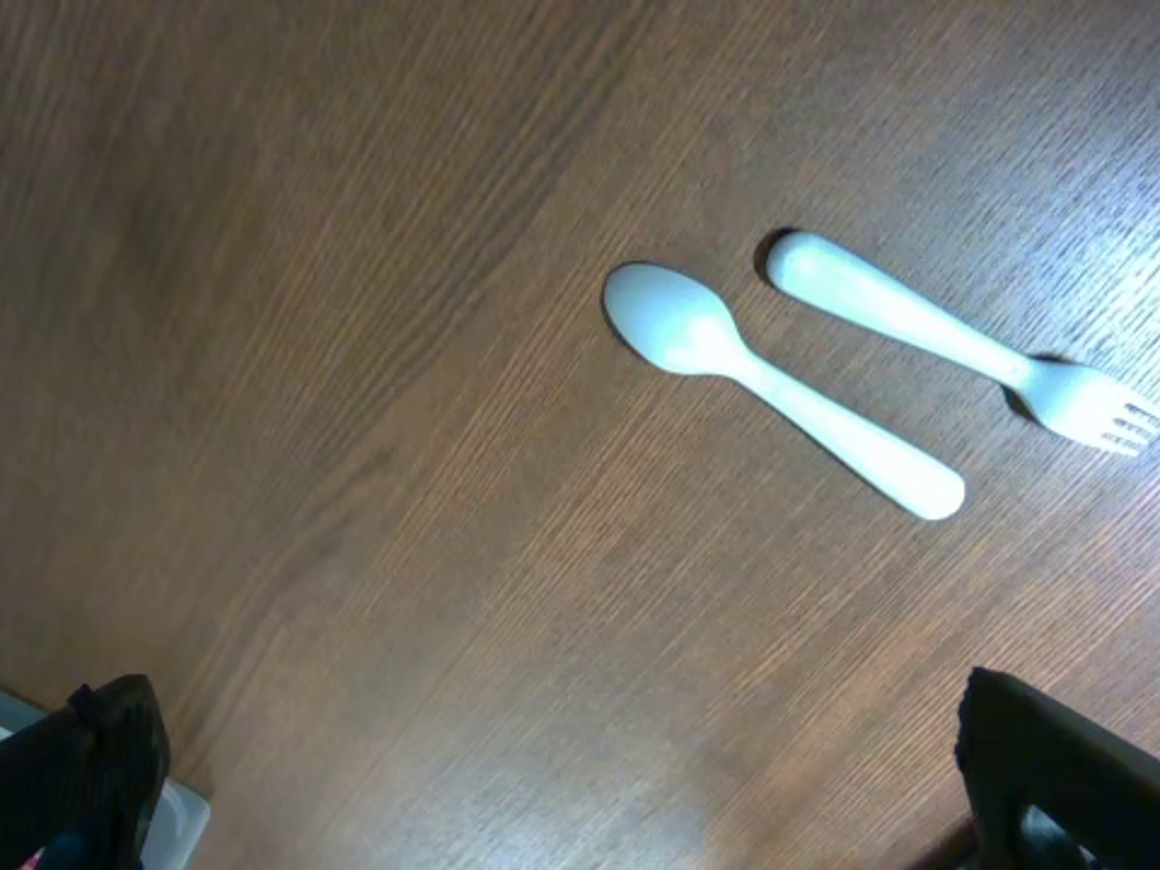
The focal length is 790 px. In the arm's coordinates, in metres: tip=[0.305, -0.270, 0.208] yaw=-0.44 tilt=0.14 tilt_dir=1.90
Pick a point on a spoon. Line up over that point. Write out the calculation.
Spoon: at (670, 315)
Spot straight below the gripper: (600, 342)
Gap right in the picture ≈ 0.025 m
Gap up in the picture ≈ 0.013 m
Picture right, in the arm's axes = (cos(yaw), sin(yaw)) = (cos(-0.44), sin(-0.44)) = (0.905, -0.426)
Picture up, in the arm's axes = (-sin(yaw), cos(yaw)) = (0.426, 0.905)
Move = gap right × picture right + gap up × picture up = 0.025 × (0.905, -0.426) + 0.013 × (0.426, 0.905) = (0.028, 0.001) m
Target = tip + move = (0.305, -0.270) + (0.028, 0.001) = (0.333, -0.269) m
Length of the move = √(0.028² + 0.001²) = 0.028 m
Lined up before the move (within 0.02 m)? 0.028 ≥ 0.02, so no
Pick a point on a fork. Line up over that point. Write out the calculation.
Fork: at (1076, 399)
Spot straight below the gripper: (600, 342)
Gap right in the picture ≈ 0.170 m
Gap up in the picture ≈ -0.014 m
Picture right, in the arm's axes = (cos(yaw), sin(yaw)) = (cos(-0.44), sin(-0.44)) = (0.905, -0.426)
Picture up, in the arm's axes = (-sin(yaw), cos(yaw)) = (0.426, 0.905)
Move = gap right × picture right + gap up × picture up = 0.170 × (0.905, -0.426) + (-0.014) × (0.426, 0.905) = (0.148, -0.085) m
Target = tip + move = (0.305, -0.270) + (0.148, -0.085) = (0.453, -0.355) m
Length of the move = √(0.148² + (-0.085)²) = 0.171 m
Lined up before the move (within 0.02 m)? 0.171 ≥ 0.02, so no
